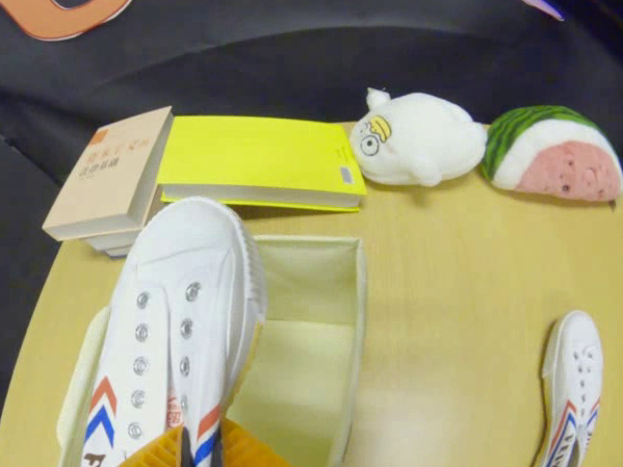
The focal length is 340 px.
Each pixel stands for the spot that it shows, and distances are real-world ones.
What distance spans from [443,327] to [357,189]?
209 millimetres

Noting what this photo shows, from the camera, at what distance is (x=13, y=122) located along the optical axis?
0.514 metres

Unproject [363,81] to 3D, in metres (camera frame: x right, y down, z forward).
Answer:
(0.126, -0.336, 0.583)

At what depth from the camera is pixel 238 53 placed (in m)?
0.517

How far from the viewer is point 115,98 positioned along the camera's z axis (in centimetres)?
54.9

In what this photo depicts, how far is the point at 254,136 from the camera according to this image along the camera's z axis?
441 mm

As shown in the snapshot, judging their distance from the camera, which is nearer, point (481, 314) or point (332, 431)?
point (332, 431)

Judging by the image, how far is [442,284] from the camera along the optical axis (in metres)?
0.371

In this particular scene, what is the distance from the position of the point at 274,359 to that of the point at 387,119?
1.183ft

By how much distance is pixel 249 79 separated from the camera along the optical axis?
0.567 m

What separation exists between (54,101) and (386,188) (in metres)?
0.679

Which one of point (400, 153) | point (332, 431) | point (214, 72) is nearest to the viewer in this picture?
point (332, 431)

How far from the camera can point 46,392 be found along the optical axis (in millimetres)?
296

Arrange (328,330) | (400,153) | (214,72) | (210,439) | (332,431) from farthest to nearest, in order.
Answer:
(214,72) → (400,153) → (328,330) → (332,431) → (210,439)

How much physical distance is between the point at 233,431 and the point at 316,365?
0.661 ft

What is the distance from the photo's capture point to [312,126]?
0.494m

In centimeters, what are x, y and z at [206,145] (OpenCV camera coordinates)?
(-12.7, -13.5, 40.7)

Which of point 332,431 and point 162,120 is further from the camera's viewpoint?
point 162,120

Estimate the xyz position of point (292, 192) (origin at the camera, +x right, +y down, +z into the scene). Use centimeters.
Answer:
(-2.0, -5.5, 39.4)

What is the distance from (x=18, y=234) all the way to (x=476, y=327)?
37.98 inches

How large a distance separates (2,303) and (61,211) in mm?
515

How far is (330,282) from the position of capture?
27.4 centimetres

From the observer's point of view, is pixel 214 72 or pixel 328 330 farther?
pixel 214 72
